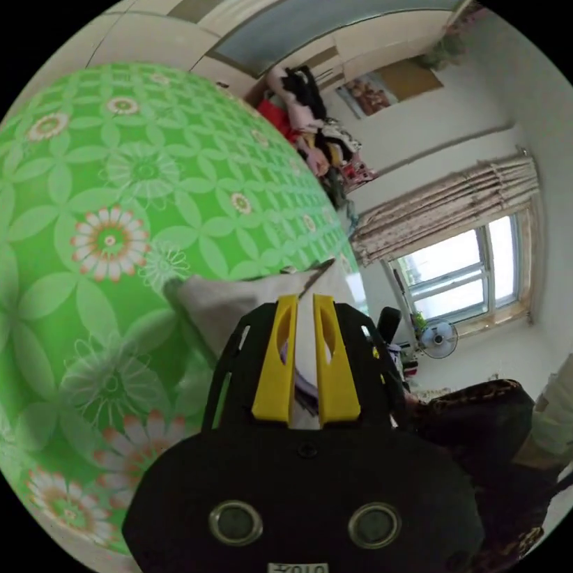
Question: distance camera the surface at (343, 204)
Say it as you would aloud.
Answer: Two hundred twenty-one centimetres

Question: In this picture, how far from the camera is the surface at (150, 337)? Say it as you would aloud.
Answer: Twenty centimetres

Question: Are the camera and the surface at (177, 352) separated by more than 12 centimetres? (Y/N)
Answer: Y

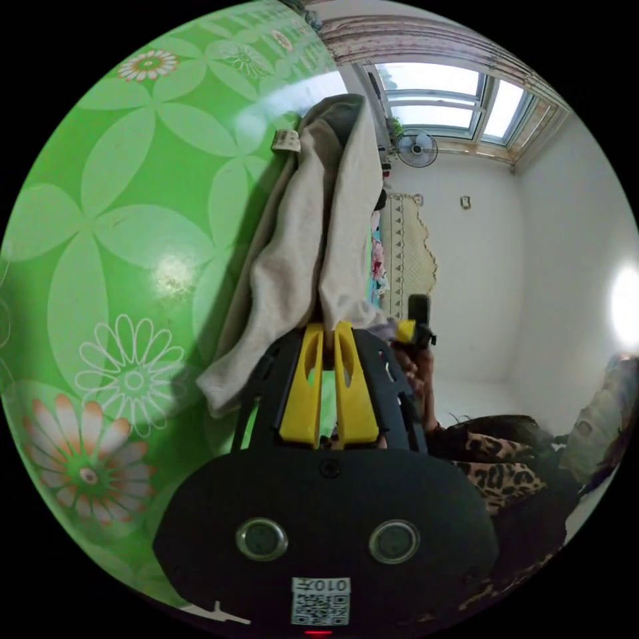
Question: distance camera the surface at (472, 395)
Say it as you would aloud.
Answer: Two hundred eighty-four centimetres

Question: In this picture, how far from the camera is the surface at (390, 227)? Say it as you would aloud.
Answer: Two hundred ninety-four centimetres

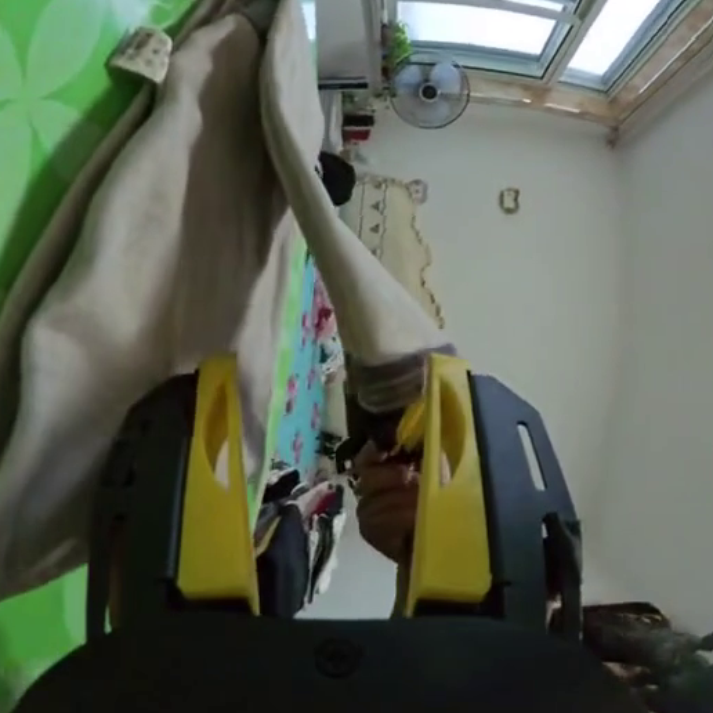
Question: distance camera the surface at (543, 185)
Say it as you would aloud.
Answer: Three hundred forty-seven centimetres

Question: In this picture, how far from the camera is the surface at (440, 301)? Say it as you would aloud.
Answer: Three hundred sixty-two centimetres

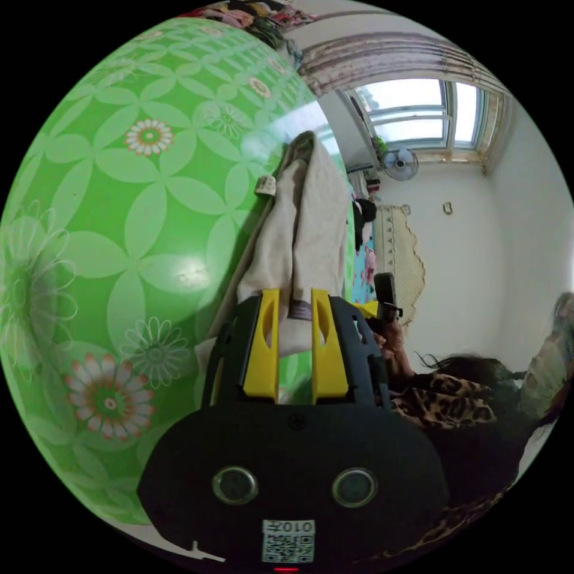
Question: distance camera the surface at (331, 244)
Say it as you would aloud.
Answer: Thirty-eight centimetres

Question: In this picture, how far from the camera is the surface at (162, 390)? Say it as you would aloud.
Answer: Fourteen centimetres

